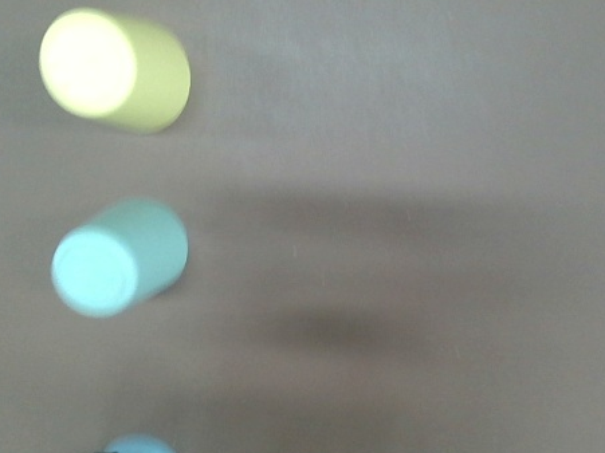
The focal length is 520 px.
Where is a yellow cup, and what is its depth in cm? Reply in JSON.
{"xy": [114, 69], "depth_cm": 29.5}
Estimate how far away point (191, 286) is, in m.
0.416
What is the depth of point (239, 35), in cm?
36.2
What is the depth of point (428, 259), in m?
0.400
